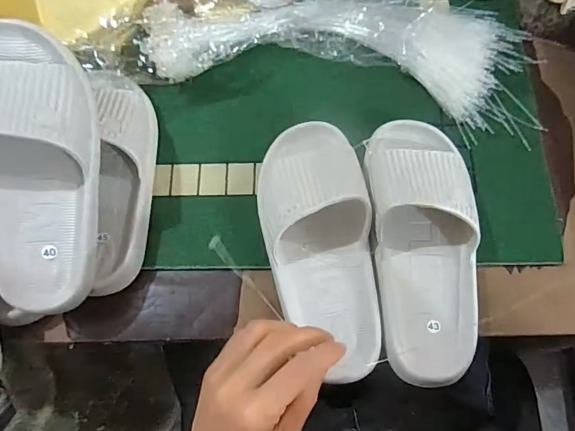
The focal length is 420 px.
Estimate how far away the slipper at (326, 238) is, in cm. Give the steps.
Opposite edges: (299, 123), (351, 383)
Physical size across the line of sight: about 25.7 cm
Size in the image = sqrt((351 - 299)^2 + (383 - 123)^2) = 265 px
Depth = focal length * physical size / size in the image = 420 * 25.7 / 265 = 40.7 cm
